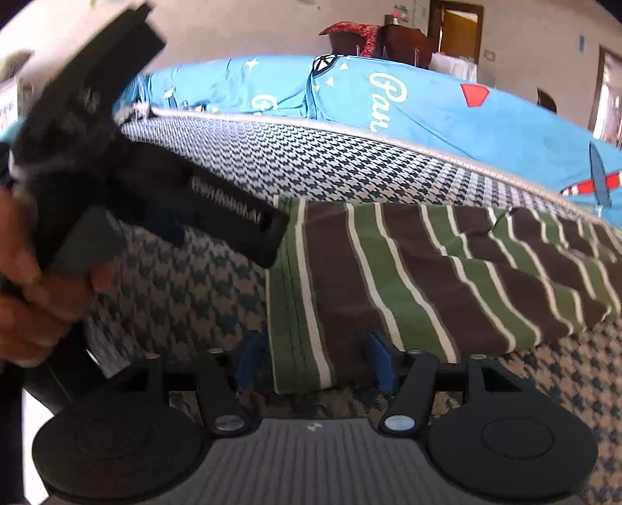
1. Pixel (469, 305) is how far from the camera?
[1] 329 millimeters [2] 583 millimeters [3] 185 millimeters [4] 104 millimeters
3
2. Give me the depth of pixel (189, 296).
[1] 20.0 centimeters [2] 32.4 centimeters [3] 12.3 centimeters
1
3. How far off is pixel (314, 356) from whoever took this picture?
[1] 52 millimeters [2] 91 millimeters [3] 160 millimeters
3
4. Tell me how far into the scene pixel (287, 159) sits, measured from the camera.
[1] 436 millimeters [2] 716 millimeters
1
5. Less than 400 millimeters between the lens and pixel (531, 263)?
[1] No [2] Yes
2
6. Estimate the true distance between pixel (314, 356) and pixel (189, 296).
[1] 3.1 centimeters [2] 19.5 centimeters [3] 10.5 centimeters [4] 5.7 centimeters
3
